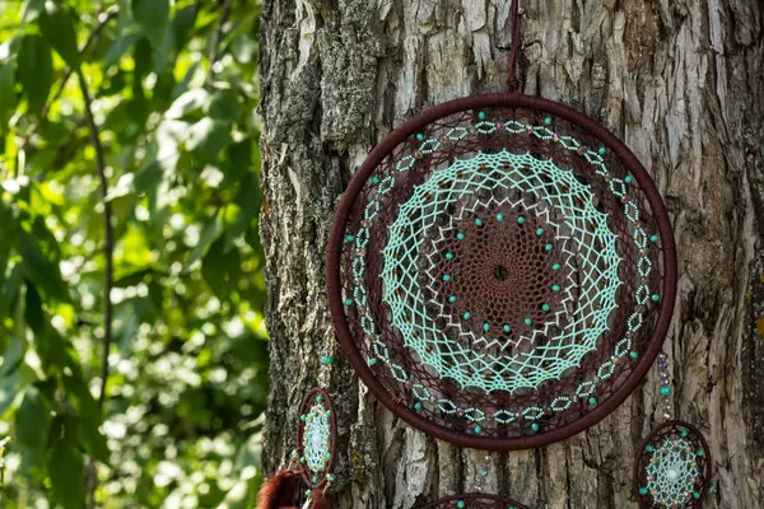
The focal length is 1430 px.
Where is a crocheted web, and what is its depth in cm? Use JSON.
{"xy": [502, 272], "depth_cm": 121.8}
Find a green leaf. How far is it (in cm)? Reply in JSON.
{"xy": [36, 70], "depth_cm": 165.0}
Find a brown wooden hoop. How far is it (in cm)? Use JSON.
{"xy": [338, 269], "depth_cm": 123.7}
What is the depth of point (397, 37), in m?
1.257
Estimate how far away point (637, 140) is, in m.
1.244
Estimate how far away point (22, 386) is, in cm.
173.2
